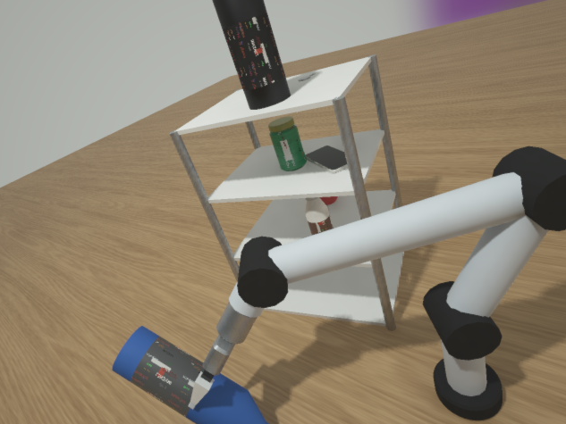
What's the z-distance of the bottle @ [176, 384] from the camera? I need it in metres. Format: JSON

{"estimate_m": 0.613}

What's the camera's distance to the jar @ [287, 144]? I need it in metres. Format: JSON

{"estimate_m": 0.775}

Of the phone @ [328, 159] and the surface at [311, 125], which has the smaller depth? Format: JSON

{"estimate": "phone @ [328, 159]"}

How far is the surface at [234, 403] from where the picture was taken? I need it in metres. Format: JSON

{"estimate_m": 0.621}

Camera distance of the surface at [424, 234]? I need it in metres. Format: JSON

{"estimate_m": 0.487}

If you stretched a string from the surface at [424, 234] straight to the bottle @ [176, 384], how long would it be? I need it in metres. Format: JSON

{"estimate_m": 0.475}

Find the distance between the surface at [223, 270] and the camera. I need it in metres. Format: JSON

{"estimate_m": 1.188}

